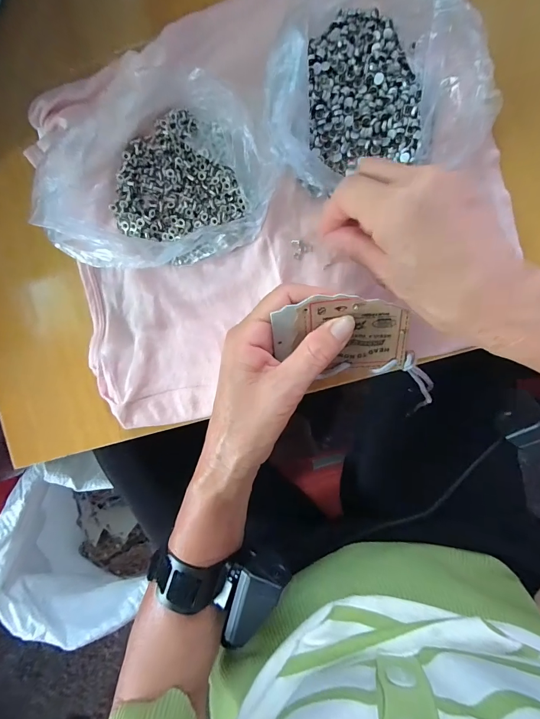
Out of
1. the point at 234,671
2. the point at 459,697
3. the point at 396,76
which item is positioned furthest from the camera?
the point at 234,671

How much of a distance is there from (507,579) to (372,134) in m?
0.43

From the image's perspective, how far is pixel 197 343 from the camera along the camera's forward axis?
266 millimetres

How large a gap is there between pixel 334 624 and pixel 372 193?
0.30 meters

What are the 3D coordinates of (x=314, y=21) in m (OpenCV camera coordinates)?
(0.031, -0.240, 0.244)

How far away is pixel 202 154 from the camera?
25.6 cm

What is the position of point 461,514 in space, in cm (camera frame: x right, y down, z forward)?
(22.2, 18.0, 40.0)

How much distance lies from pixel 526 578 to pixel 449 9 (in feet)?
1.64

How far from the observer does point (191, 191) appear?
261 mm

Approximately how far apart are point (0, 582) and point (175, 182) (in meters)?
0.58

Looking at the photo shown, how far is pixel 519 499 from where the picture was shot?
0.40 m

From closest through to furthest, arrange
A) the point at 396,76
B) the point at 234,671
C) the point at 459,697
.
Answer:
the point at 459,697
the point at 396,76
the point at 234,671

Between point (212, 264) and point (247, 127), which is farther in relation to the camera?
point (212, 264)

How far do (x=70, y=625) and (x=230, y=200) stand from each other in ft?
2.03

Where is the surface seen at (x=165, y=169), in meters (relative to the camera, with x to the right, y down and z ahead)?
(-0.079, -0.145, 0.262)

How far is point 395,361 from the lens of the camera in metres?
0.23

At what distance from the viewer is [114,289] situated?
0.27m

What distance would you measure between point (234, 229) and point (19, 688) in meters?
1.11

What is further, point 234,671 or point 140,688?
point 234,671

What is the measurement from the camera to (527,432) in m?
0.21

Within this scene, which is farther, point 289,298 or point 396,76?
point 396,76

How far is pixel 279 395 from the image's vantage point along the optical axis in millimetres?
197

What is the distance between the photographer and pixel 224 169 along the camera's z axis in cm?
25.7
